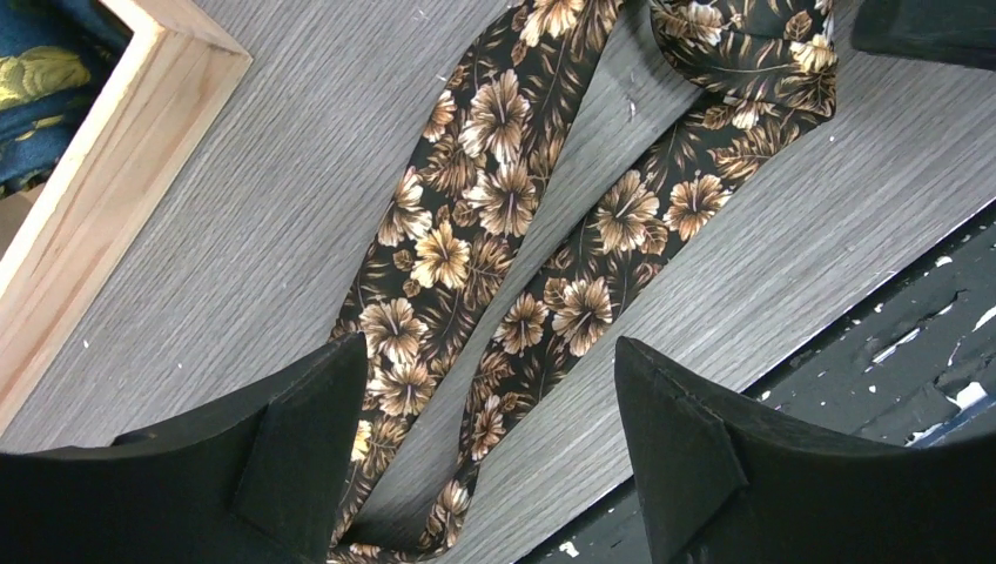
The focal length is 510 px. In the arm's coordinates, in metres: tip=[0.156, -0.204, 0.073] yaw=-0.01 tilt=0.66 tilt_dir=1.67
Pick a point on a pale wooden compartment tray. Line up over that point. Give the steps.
Pale wooden compartment tray: at (81, 216)
Going straight down, the gripper lands at: (503, 297)
Error right in the picture ~ -0.146 m
Error up in the picture ~ 0.036 m
Picture right, in the arm's axes = (cos(yaw), sin(yaw)) = (cos(-0.01), sin(-0.01)) = (1.000, -0.010)
Picture up, in the arm's axes = (-sin(yaw), cos(yaw)) = (0.010, 1.000)
Move = error right * picture right + error up * picture up = -0.146 * (1.000, -0.010) + 0.036 * (0.010, 1.000) = (-0.146, 0.037) m
New position = tip + move = (0.156, -0.204) + (-0.146, 0.037) = (0.010, -0.167) m
Length of the move = sqrt((-0.146)**2 + 0.037**2) = 0.151 m
Lined up to begin with (within 0.02 m)? 0.151 >= 0.02, so no
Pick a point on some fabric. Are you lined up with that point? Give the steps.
Fabric: at (748, 47)
Going straight down, the gripper lands at: (503, 297)
Error right in the picture ~ 0.074 m
Error up in the picture ~ 0.086 m
Picture right, in the arm's axes = (cos(yaw), sin(yaw)) = (cos(-0.01), sin(-0.01)) = (1.000, -0.010)
Picture up, in the arm's axes = (-sin(yaw), cos(yaw)) = (0.010, 1.000)
Move = error right * picture right + error up * picture up = 0.074 * (1.000, -0.010) + 0.086 * (0.010, 1.000) = (0.075, 0.085) m
New position = tip + move = (0.156, -0.204) + (0.075, 0.085) = (0.231, -0.119) m
Length of the move = sqrt(0.075**2 + 0.085**2) = 0.113 m
Lined up (within 0.02 m)? 0.113 >= 0.02, so no
